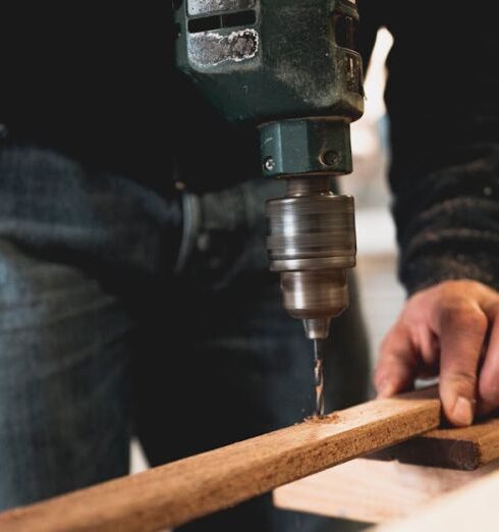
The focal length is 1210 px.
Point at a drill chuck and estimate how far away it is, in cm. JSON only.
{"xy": [312, 251], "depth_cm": 55.6}
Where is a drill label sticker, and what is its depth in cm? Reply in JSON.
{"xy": [223, 47], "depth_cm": 55.2}
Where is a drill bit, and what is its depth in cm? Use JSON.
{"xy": [319, 375], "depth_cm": 61.3}
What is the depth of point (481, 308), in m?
0.673
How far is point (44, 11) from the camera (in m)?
0.639
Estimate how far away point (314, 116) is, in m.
0.555
